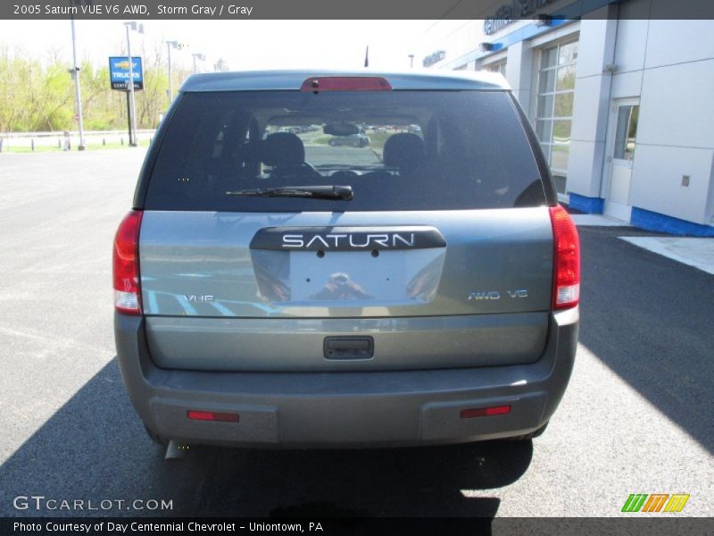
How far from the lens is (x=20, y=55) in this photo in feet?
203

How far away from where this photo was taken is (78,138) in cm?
4781

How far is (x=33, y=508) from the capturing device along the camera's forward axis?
2.95 metres

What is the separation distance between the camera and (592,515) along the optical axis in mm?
2918

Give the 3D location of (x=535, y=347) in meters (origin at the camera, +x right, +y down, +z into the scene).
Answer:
(0.74, 0.33, 2.68)

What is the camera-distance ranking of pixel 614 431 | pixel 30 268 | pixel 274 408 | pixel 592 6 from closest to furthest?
pixel 274 408, pixel 614 431, pixel 30 268, pixel 592 6

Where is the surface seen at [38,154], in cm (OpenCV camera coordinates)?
(-1697, -602, 3444)

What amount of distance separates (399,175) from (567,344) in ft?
3.26

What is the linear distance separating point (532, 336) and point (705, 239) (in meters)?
8.45

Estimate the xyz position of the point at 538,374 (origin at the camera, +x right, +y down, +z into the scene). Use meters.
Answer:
(0.75, 0.44, 2.66)

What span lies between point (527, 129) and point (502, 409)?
3.94 ft

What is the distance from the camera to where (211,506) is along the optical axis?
2.96 meters

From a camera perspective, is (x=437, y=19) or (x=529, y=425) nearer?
(x=529, y=425)

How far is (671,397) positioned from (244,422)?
9.92ft

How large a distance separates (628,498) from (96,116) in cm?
7887

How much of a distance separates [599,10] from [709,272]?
7.54m

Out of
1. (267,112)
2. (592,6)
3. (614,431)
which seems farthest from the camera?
(592,6)

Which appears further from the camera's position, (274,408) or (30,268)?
(30,268)

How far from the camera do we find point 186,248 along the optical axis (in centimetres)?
253

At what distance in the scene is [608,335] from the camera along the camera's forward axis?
544 cm

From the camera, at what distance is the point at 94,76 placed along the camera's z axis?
73.0 m

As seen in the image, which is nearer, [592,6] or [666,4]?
[666,4]

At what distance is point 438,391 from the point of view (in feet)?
8.27
